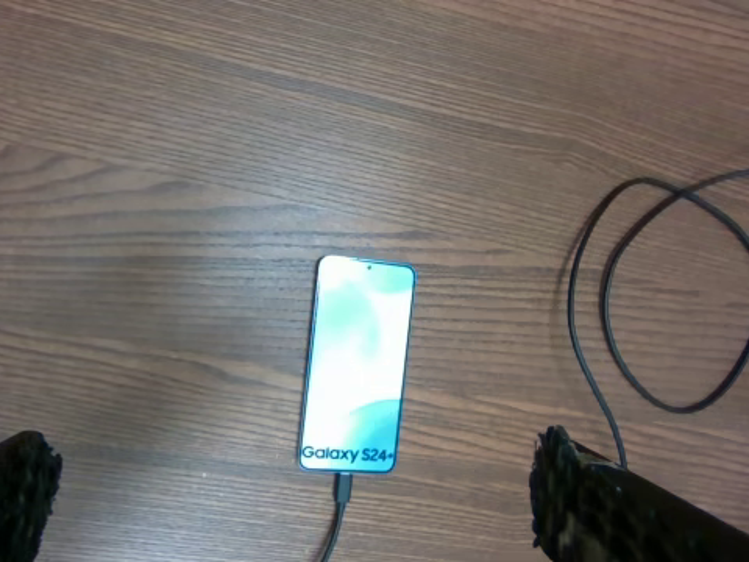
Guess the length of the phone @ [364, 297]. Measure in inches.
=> 6.2 in
